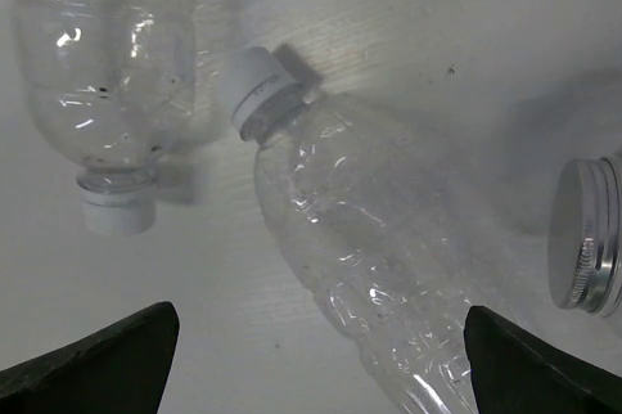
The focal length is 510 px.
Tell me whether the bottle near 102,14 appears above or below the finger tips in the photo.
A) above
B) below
A
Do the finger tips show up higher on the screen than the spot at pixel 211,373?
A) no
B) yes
B
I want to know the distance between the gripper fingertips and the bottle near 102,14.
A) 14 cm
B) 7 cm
A
